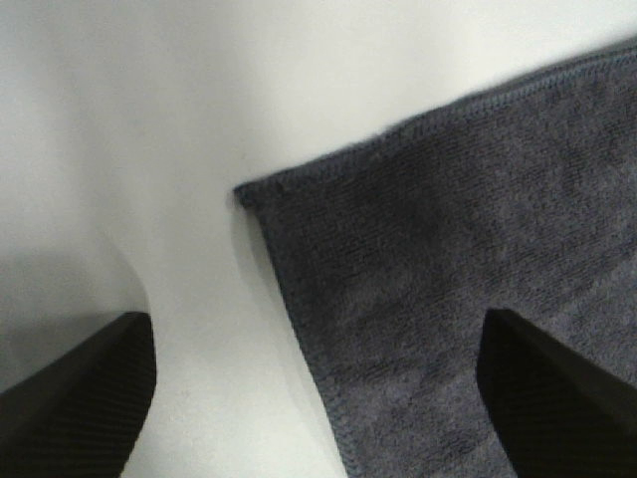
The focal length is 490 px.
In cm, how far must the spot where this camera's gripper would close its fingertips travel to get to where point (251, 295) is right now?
2.4

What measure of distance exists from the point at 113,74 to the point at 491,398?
0.375ft

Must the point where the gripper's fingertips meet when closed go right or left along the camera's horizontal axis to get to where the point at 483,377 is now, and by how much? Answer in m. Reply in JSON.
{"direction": "right", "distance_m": 0.040}

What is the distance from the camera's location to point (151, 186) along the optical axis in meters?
0.119

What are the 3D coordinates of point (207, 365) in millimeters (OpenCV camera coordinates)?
(-29, 40, 132)

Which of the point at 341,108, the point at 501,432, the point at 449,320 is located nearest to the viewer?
the point at 501,432

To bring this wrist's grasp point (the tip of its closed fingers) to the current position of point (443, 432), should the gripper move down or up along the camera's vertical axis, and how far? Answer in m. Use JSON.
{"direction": "down", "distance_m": 0.039}

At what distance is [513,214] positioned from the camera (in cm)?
15.7

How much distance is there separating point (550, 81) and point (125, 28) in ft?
0.399

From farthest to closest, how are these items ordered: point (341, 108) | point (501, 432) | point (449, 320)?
point (449, 320) > point (341, 108) > point (501, 432)

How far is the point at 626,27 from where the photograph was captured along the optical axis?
0.159 metres

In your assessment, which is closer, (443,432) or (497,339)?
(497,339)

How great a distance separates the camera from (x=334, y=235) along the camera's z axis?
0.138 meters

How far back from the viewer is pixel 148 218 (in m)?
0.120

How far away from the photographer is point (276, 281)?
13.4cm

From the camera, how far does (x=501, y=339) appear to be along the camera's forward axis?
0.109 meters

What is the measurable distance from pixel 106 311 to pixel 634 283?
0.178m

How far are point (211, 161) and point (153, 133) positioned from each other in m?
0.015

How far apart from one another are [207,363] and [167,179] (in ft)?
0.165

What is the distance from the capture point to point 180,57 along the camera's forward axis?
116 millimetres

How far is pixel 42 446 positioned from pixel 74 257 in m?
0.052

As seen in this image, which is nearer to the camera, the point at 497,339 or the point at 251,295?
the point at 497,339

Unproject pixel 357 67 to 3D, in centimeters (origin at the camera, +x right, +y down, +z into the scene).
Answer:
(1.1, -4.0, 13.1)

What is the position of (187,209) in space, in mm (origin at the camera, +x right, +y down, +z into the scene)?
(-32, -2, 123)

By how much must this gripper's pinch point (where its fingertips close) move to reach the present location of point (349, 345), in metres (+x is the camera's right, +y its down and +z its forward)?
(0.010, 0.006, 0.024)

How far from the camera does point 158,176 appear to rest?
0.391 ft

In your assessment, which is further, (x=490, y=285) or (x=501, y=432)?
(x=490, y=285)
